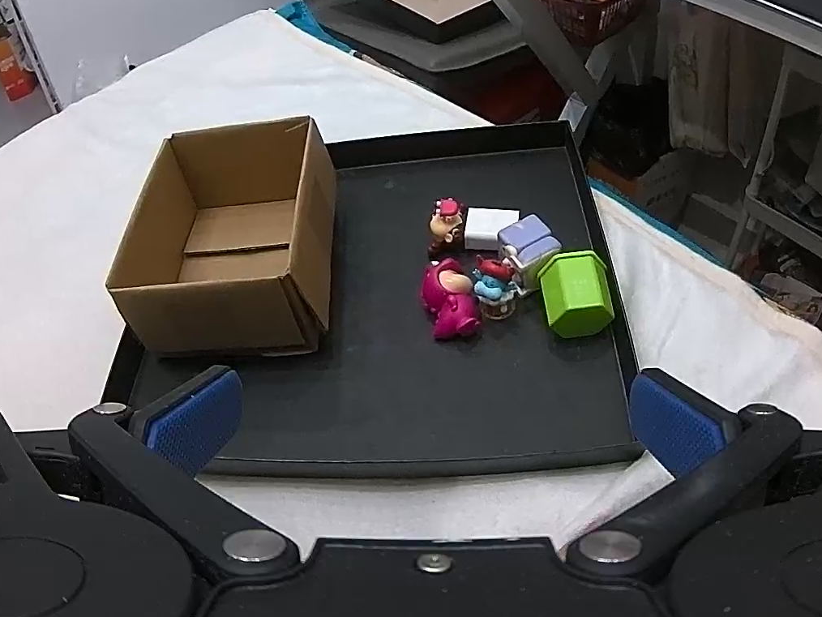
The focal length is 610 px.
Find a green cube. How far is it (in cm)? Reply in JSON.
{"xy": [576, 293], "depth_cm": 41.4}
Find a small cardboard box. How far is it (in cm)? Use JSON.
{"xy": [224, 249], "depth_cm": 52.3}
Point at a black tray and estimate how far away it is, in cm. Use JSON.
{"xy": [383, 402], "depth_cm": 41.5}
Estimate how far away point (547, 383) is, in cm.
41.3
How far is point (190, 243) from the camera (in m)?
0.54
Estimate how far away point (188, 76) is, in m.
0.82
